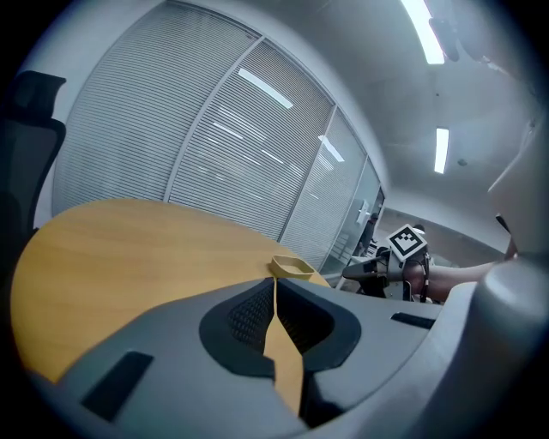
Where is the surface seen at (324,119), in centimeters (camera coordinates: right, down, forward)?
(63.8, -130.0, 138.6)

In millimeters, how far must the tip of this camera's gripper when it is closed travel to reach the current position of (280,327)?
247

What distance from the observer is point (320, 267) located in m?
2.37

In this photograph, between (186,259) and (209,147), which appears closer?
(186,259)

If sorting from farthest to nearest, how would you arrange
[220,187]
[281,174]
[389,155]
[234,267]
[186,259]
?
[389,155] > [281,174] > [220,187] > [234,267] > [186,259]

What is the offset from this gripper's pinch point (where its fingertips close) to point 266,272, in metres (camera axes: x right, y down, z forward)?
(-0.044, 0.152, 0.365)

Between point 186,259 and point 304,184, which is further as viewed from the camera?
point 304,184

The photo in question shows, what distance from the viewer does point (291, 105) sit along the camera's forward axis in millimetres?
1108

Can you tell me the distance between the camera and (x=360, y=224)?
2913 mm

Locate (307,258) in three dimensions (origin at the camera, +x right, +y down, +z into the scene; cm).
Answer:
(51.5, 64.4, 201.7)

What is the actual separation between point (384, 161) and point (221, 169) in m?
4.01

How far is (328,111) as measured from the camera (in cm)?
138.9

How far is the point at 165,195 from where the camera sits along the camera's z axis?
0.80m

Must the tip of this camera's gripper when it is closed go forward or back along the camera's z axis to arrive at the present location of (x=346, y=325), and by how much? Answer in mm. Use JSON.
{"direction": "back", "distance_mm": 63}

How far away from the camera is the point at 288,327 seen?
8.6cm

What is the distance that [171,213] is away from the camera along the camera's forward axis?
0.60m

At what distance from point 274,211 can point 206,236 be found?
3.011 ft

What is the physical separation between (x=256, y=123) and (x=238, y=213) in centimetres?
84.3

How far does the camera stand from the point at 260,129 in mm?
1045

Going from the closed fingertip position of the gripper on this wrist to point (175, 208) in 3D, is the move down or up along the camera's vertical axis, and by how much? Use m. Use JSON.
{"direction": "up", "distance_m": 0.117}

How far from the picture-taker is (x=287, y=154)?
4.175ft

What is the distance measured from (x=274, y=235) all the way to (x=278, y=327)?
1.25 metres

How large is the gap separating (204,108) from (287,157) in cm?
89.0

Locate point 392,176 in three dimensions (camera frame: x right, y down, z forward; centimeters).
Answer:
(376.9, -138.6, 323.3)

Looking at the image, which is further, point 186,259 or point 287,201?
point 287,201

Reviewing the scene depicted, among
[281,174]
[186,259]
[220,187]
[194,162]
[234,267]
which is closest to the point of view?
[186,259]

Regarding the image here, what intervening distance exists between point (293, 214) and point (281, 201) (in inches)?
9.50
